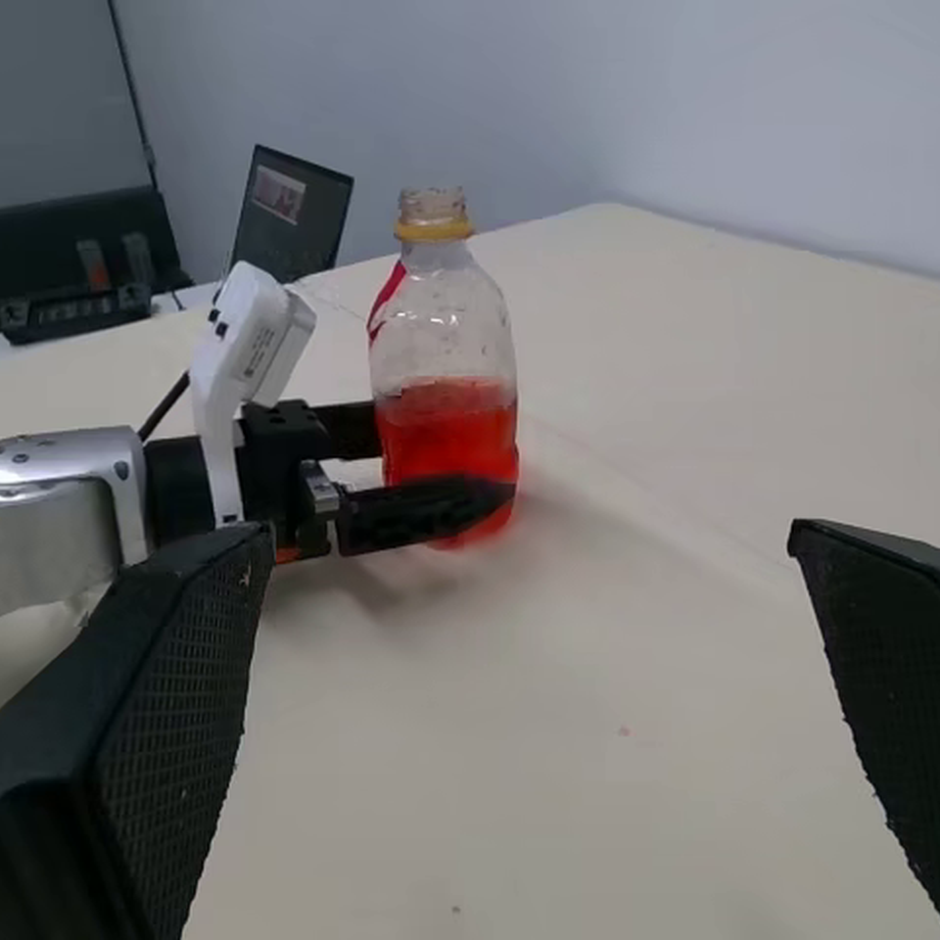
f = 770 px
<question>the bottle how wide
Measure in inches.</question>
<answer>2.2in</answer>
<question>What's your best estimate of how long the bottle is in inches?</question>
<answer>Somewhere around 4.4in.</answer>
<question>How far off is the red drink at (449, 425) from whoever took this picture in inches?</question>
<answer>Somewhere near 12.3in.</answer>
